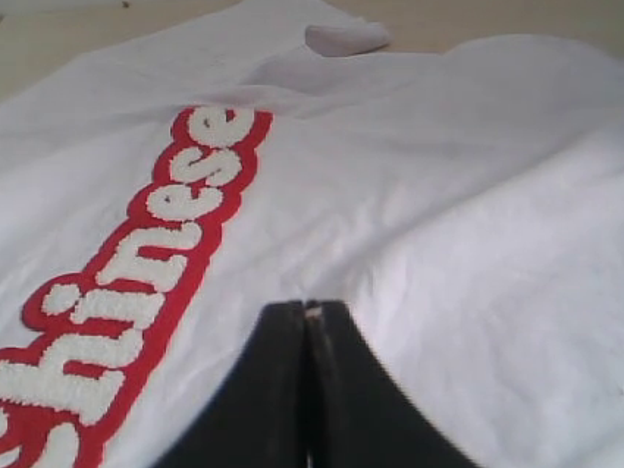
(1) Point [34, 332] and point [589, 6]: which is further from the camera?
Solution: point [589, 6]
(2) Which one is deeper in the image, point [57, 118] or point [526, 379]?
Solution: point [57, 118]
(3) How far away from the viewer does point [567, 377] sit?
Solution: 11.3 in
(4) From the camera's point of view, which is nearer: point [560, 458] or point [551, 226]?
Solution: point [560, 458]
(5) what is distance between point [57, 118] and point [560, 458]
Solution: 14.7 in
